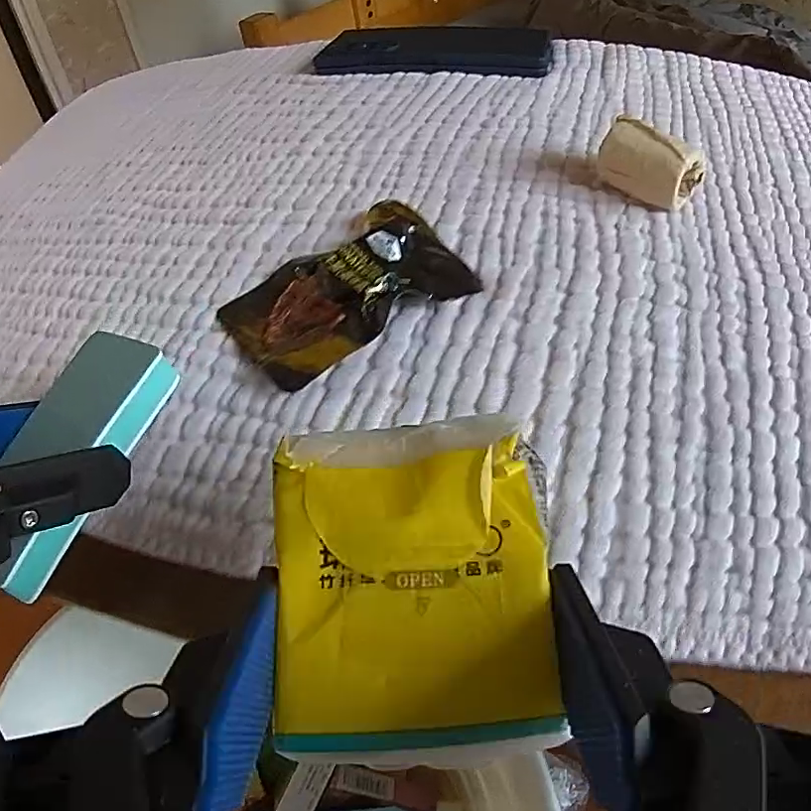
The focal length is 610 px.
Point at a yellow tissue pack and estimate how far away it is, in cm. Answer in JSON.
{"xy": [412, 547], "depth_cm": 11.2}
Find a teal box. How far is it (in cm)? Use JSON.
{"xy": [114, 385], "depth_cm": 16.8}
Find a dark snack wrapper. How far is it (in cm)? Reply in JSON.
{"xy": [319, 309], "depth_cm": 22.3}
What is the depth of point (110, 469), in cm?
15.7
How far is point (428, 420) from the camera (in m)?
0.196
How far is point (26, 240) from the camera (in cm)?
29.7
